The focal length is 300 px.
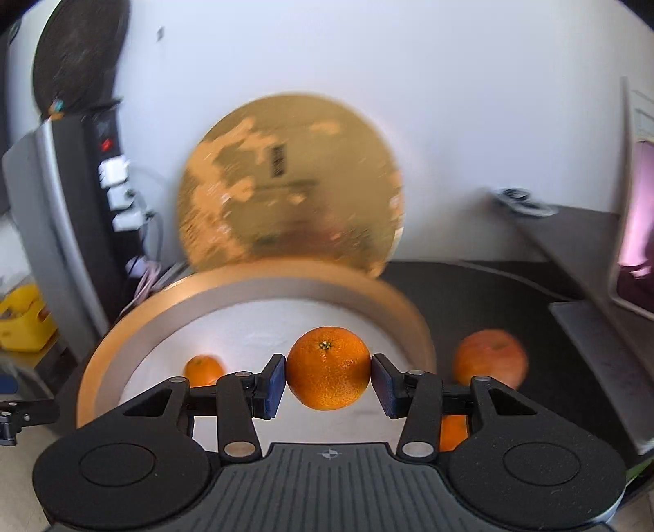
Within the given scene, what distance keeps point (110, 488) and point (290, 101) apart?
0.482 m

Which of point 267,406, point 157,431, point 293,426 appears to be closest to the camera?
point 157,431

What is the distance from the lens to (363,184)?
43.0cm

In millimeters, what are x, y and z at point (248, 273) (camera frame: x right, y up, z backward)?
(-116, 20, -450)

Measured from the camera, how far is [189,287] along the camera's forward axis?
0.422 meters

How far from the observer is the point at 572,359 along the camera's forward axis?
0.305 metres

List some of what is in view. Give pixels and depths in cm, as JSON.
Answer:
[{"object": "gold lid", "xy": [290, 188], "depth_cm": 44.7}, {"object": "round gold box", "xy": [123, 332], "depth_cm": 32.9}, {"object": "apple", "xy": [489, 358], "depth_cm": 26.0}]

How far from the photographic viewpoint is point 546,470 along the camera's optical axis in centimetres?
4.0

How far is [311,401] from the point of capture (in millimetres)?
122

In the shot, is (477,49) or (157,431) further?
(477,49)

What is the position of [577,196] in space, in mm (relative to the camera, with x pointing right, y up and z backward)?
(529, 191, -451)

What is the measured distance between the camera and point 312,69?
421mm

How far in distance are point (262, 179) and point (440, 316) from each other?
348 millimetres

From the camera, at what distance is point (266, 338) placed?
397mm

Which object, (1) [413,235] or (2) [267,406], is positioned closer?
(2) [267,406]

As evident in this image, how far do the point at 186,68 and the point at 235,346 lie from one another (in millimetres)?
528

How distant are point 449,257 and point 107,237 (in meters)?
0.715

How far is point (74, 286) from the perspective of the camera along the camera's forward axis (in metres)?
0.450
